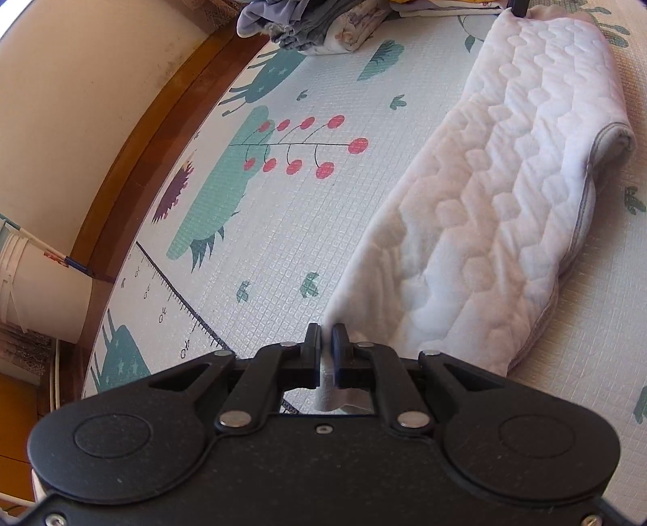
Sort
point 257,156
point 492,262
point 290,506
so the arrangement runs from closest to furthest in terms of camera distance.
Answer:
point 290,506
point 492,262
point 257,156

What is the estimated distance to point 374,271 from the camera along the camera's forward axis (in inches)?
6.19

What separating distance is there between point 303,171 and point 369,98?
0.126 metres

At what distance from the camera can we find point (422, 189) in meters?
0.165

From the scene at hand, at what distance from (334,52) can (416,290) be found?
45.6 centimetres

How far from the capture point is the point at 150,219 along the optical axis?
615 mm

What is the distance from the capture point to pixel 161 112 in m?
1.084

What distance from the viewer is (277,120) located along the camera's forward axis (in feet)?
1.446

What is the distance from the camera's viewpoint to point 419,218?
160 millimetres

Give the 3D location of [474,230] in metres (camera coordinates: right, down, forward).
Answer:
(0.083, -0.017, 0.153)

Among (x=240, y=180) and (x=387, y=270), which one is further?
(x=240, y=180)

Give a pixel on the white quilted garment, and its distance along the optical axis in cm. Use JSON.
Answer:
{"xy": [497, 194], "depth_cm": 16.1}

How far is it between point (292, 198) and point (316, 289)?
12.2 centimetres

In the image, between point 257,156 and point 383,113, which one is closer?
point 383,113

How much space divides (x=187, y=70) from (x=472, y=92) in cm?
137.5

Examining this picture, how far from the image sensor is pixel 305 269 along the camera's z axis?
289mm

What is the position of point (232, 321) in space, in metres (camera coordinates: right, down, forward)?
(-0.103, 0.067, 0.320)

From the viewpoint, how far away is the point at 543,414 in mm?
50
